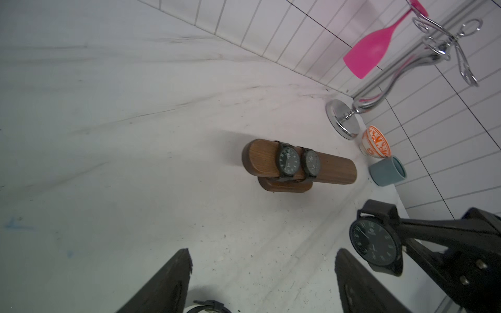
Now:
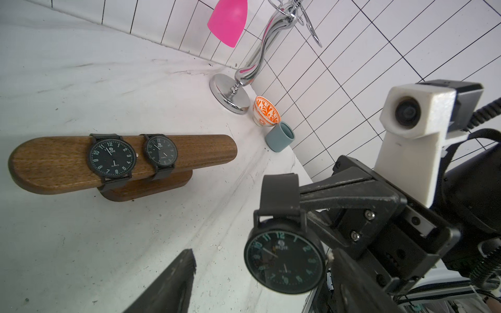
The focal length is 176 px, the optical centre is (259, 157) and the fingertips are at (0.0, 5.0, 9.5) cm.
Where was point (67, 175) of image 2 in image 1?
[267, 166]
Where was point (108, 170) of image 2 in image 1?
[285, 169]
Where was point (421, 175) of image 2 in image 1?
out of view
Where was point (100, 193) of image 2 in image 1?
[257, 180]
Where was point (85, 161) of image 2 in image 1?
[275, 159]
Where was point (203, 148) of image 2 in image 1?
[334, 167]
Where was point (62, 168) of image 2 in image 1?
[265, 161]
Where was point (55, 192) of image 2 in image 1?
[258, 175]
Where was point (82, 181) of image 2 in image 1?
[272, 172]
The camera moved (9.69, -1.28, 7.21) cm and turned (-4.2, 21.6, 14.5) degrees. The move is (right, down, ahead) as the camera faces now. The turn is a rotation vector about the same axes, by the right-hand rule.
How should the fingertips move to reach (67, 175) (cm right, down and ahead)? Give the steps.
Match in image 1: (267, 166)
Lens distortion: small
Corrected for the turn = (267, 166) rotated by (4.2, -21.6, -14.5) degrees = (200, 160)
Shift in x = 200 - 67 = 133 px
Pixels from centre = 200 - 259 = -59 px
Depth = (focal length * move right - pixels from centre * move ahead) / shift = (176 * 9.69 - (-59) * 7.21) / 133 = (1705.44 - (-425.39)) / 133 = 2130.83 / 133 = 16.0 cm
Right of the camera: about -17.5 cm
Down from the camera: about 1.5 cm
Offset = (right, down, depth) - fingertips = (-17.5, 1.5, 16.0) - (0.0, 5.0, 9.5) = (-17.5, -3.5, 6.5) cm
Between the fingers? no
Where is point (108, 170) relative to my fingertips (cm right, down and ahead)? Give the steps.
Match in image 1: (285, 169)
Lens distortion: small
Corrected for the turn = (285, 169) rotated by (4.2, -21.6, -14.5) degrees = (219, 158)
Shift in x = 219 - 108 = 111 px
Pixels from centre = 219 - 259 = -40 px
Depth = (focal length * move right - pixels from centre * move ahead) / shift = (176 * 9.69 - (-40) * 7.21) / 111 = (1705.44 - (-288.4)) / 111 = 1993.84 / 111 = 18.0 cm
Right of the camera = (x - centre x) * depth / focal length = (108 - 259) * 18.0 / 176 = -15.4 cm
Down from the camera = (y - centre y) * depth / focal length = (170 - 157) * 18.0 / 176 = 1.3 cm
Offset = (right, down, depth) - fingertips = (-15.4, 1.3, 18.0) - (0.0, 5.0, 9.5) = (-15.4, -3.7, 8.5) cm
Between the fingers? no
